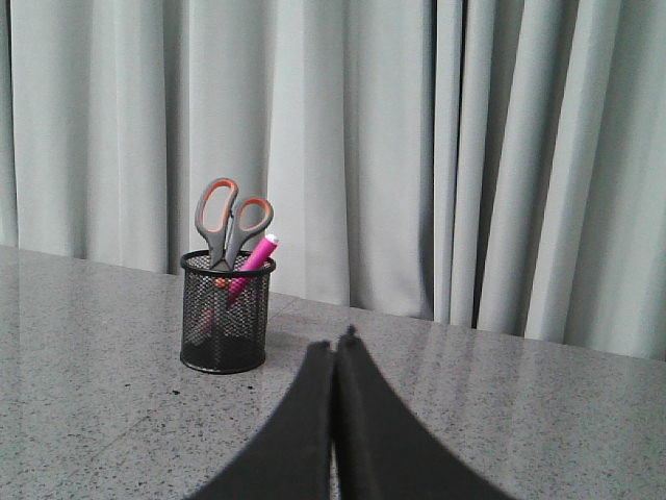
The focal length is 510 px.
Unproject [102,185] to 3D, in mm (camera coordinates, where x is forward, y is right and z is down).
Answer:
(812, -371, -84)

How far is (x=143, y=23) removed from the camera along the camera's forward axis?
0.700m

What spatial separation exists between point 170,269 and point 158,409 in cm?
42.0

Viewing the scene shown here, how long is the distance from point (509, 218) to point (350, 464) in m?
0.614

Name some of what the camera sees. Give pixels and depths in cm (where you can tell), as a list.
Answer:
- scissors [228, 221]
- pen [253, 260]: 50.4 cm

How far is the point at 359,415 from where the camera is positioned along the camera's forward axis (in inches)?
3.18

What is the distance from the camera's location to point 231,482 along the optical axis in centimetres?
6.4

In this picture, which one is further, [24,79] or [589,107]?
[24,79]

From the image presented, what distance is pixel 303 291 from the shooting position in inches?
28.09

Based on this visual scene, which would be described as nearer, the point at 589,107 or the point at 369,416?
the point at 369,416

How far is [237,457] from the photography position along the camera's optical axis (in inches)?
2.78

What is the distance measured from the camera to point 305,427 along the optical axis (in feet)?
0.253

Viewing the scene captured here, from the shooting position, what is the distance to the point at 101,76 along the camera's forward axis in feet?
2.569

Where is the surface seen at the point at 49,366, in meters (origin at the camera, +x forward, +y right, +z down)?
(0.452, -0.253, 0.111)

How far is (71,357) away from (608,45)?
25.55 inches

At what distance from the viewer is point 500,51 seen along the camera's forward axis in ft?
2.078

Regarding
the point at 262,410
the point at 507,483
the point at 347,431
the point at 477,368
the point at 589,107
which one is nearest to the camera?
the point at 347,431
